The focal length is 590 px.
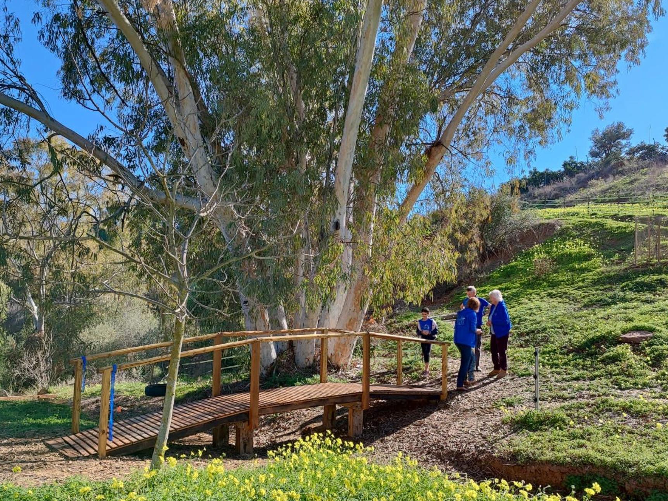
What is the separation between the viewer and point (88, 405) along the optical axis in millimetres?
13434

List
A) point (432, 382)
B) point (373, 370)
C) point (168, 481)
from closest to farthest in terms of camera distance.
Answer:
point (168, 481) < point (432, 382) < point (373, 370)

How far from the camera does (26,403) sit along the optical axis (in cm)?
1261

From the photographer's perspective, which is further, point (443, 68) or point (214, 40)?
point (443, 68)

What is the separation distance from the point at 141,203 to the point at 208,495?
21.2ft

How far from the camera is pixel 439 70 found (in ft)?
46.4

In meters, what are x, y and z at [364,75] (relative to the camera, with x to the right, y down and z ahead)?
(0.58, -3.27, 11.10)

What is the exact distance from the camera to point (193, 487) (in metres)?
4.47

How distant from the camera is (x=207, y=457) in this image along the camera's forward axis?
7.61 m

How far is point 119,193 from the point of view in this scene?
1320cm

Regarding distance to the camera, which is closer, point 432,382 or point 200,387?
point 432,382

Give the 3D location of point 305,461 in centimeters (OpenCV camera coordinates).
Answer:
(-27, 200, 553)

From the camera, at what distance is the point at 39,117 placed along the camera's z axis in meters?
11.4

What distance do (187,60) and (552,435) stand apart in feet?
30.9

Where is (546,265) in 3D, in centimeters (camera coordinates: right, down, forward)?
(757, 53, 2090)

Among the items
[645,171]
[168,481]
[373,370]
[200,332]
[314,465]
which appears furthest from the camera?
[645,171]

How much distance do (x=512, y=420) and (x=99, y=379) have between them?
59.9 feet

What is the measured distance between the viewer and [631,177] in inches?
1573

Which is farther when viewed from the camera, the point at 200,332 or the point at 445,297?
the point at 445,297

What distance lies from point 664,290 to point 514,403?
8.45 m

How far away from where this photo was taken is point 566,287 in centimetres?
1843

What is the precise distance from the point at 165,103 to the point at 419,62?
6.08m

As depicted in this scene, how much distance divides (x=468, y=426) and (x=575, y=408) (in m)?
1.50
